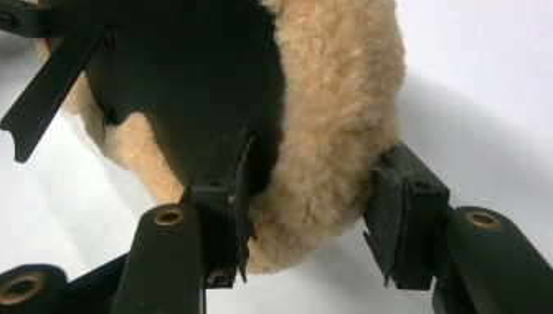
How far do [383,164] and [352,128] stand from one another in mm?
13

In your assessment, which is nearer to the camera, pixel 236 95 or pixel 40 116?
pixel 236 95

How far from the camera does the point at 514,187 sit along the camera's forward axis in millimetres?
175

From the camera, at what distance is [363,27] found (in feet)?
0.24

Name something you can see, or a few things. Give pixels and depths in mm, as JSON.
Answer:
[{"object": "strap", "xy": [50, 95], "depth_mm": 177}]

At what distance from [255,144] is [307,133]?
21 millimetres

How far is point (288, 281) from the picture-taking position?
0.18 m

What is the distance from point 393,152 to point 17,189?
0.26 metres

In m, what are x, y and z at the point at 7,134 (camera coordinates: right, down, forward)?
(-0.209, -0.017, 0.272)

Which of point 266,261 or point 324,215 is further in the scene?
point 266,261

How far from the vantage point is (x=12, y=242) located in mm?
228

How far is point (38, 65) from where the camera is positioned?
0.989 ft

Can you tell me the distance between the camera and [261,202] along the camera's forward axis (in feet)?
0.34

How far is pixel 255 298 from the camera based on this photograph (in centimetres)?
18.0

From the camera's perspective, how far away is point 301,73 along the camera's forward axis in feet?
0.27

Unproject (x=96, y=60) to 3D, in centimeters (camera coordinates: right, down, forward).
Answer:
(-10.5, -5.7, 20.5)

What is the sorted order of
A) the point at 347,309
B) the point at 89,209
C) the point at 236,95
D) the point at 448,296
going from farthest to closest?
the point at 89,209 > the point at 347,309 > the point at 236,95 > the point at 448,296
